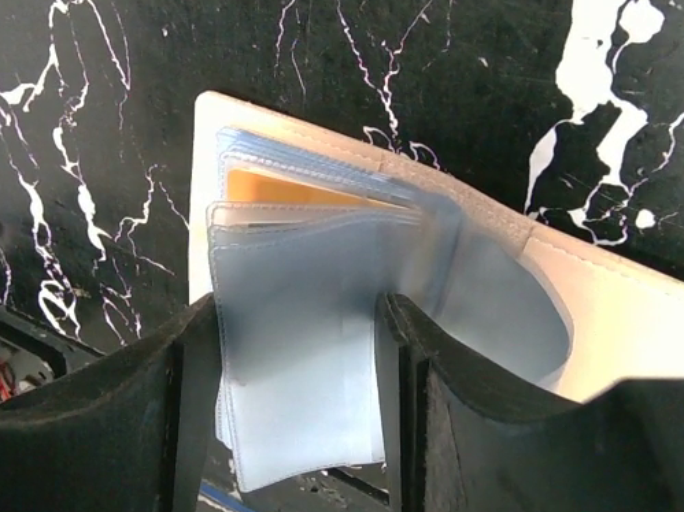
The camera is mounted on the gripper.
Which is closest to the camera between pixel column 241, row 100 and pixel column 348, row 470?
Comparing how far pixel column 241, row 100 and pixel column 348, row 470 are from the camera, the nearer is pixel column 241, row 100.
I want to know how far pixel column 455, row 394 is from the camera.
Looking through the camera, pixel column 455, row 394 is about 75 mm away.
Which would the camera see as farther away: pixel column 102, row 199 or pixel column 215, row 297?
In this photo, of pixel column 102, row 199 and pixel column 215, row 297, the more distant one is pixel column 102, row 199.
